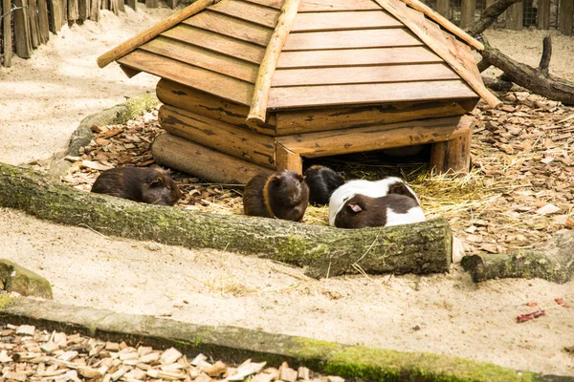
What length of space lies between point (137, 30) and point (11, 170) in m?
11.9

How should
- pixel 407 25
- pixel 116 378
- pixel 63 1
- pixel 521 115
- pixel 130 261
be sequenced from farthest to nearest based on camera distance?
1. pixel 63 1
2. pixel 521 115
3. pixel 407 25
4. pixel 130 261
5. pixel 116 378

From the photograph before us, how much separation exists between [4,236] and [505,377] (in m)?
4.69

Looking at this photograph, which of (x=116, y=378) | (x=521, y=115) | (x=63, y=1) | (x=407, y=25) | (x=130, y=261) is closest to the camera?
(x=116, y=378)

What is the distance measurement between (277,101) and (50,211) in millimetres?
2257

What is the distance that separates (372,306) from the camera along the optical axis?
28.0 ft

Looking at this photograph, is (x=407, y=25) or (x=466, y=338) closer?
(x=466, y=338)

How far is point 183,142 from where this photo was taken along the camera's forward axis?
13.9 metres

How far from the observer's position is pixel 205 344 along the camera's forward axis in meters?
6.84

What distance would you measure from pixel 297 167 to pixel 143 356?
579 centimetres

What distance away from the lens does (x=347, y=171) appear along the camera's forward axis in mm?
14453

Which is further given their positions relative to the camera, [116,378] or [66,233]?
[66,233]

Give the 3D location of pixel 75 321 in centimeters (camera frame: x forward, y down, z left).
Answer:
(725, 62, 101)

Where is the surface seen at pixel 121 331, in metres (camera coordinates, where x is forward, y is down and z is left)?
(7.09, 0.65, 0.77)

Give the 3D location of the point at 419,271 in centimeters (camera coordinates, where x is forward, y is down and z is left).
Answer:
(923, 49, -80)

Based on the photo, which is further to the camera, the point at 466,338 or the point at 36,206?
the point at 36,206

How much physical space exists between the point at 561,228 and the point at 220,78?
3181 mm

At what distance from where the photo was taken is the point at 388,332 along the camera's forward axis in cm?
774

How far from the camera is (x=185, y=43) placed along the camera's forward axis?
43.6 ft

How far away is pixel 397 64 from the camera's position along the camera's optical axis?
12594mm

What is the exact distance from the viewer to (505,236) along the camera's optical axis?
427 inches

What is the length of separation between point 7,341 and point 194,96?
6368 millimetres

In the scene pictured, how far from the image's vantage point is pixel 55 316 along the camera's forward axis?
24.1 ft
